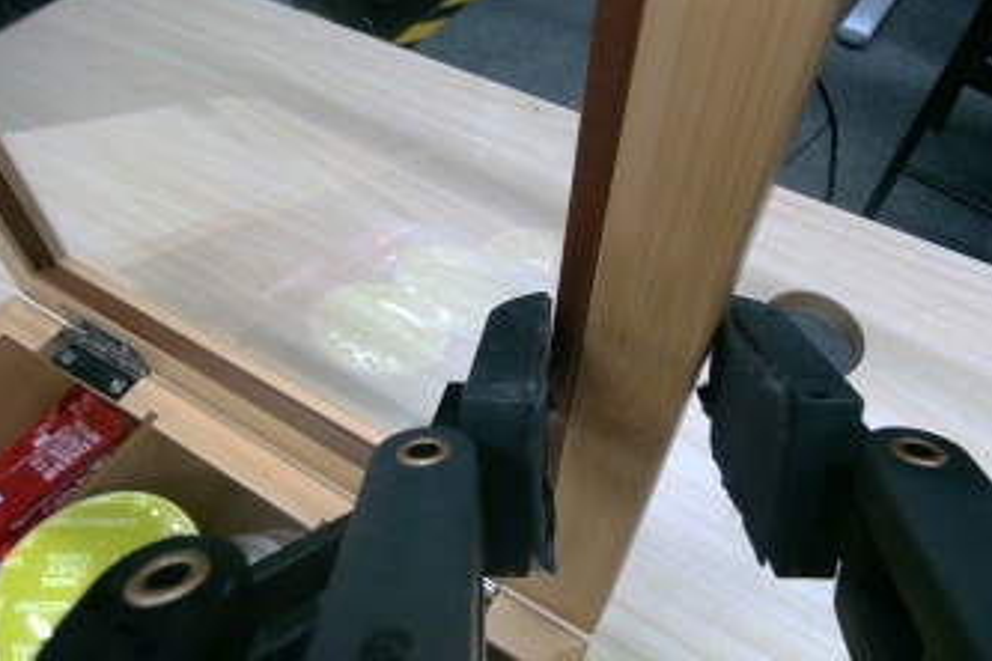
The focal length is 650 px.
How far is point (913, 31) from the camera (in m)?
1.49
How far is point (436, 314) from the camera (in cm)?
31.1
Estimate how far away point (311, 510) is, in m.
0.18
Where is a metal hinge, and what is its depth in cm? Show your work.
Position in the image: (99, 358)
Edge pixels: (88, 381), (114, 338)
Size in pixels = sqrt((114 - 88)^2 + (381 - 338)^2) = 50 px
Actual size: about 1.6 cm
Depth = focal length * actual size / size in pixels = 650 * 1.6 / 50 = 20.8 cm
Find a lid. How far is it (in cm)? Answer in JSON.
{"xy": [257, 192], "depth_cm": 35.4}
